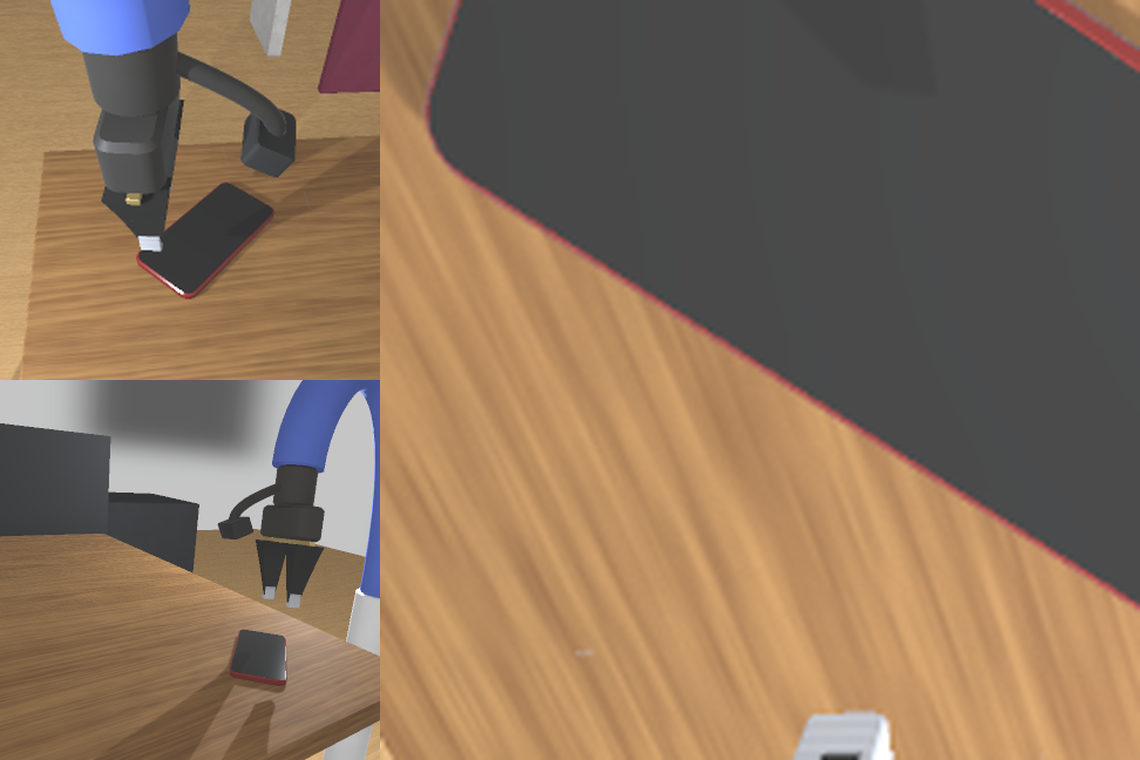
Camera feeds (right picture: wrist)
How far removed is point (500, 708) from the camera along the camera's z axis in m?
0.240

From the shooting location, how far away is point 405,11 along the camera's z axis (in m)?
0.195

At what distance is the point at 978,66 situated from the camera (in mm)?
149

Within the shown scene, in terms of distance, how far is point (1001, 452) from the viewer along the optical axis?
0.165 m

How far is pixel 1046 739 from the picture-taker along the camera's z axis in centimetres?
18.8

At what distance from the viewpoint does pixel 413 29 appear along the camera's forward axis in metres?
0.196
